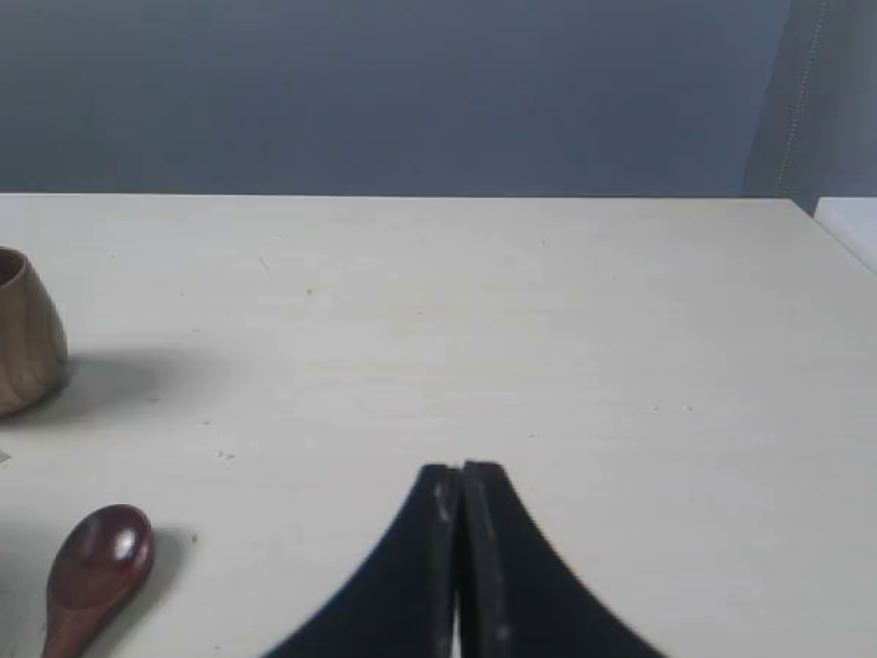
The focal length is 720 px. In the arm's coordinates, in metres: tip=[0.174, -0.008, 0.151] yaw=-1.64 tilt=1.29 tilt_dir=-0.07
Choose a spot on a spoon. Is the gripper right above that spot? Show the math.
Spoon: at (103, 563)
Going straight down, the gripper lands: below the picture
Gap right in the picture ≈ -0.149 m
Gap up in the picture ≈ 0.110 m
Picture right, in the arm's axes = (cos(yaw), sin(yaw)) = (cos(-1.64), sin(-1.64)) = (-0.069, -0.998)
Picture up, in the arm's axes = (-sin(yaw), cos(yaw)) = (0.998, -0.069)
Move = gap right · picture right + gap up · picture up = -0.149 · (-0.069, -0.998) + 0.110 · (0.998, -0.069) = (0.120, 0.141) m
Target = tip + move = (0.174, -0.008) + (0.120, 0.141) = (0.294, 0.133) m
Length of the move = √(0.120² + 0.141²) = 0.185 m
Lined up (within 0.02 m)? 0.185 ≥ 0.02, so no
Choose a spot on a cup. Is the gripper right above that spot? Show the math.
Cup: at (34, 352)
Going straight down, the gripper lands: below the picture
Gap right in the picture ≈ -0.226 m
Gap up in the picture ≈ 0.226 m
Picture right, in the arm's axes = (cos(yaw), sin(yaw)) = (cos(-1.64), sin(-1.64)) = (-0.069, -0.998)
Picture up, in the arm's axes = (-sin(yaw), cos(yaw)) = (0.998, -0.069)
Move = gap right · picture right + gap up · picture up = -0.226 · (-0.069, -0.998) + 0.226 · (0.998, -0.069) = (0.241, 0.210) m
Target = tip + move = (0.174, -0.008) + (0.241, 0.210) = (0.415, 0.202) m
Length of the move = √(0.241² + 0.210²) = 0.320 m
Lined up (within 0.02 m)? 0.320 ≥ 0.02, so no
